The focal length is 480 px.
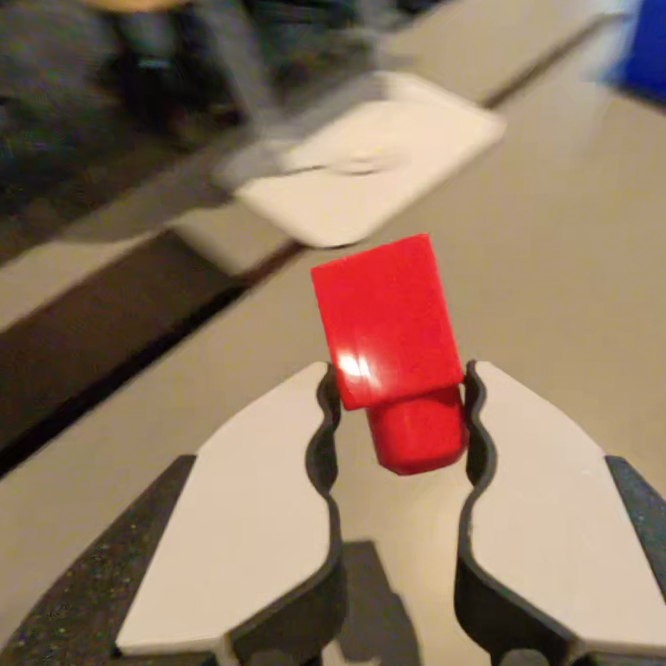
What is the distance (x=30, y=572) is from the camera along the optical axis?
291 mm

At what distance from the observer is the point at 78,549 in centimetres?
29.5

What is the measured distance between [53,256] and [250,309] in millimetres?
186

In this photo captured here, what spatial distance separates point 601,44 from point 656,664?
66.6 centimetres

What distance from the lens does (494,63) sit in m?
0.55

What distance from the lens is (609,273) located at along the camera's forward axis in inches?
14.27

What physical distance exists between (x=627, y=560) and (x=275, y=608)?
0.174 ft

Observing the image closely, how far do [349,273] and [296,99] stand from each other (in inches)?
19.05

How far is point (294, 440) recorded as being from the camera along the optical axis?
9.7 centimetres

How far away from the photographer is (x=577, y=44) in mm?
557

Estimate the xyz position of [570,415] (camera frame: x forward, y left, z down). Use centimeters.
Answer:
(29.6, -15.8, 5.5)

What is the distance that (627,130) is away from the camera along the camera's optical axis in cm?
46.0

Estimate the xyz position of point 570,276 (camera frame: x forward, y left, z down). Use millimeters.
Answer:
(366, -186, -42)

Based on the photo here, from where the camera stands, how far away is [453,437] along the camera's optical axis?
0.386ft

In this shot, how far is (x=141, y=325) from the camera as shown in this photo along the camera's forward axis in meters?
0.40

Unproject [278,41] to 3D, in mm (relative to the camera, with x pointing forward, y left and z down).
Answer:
(2311, 198, -1185)
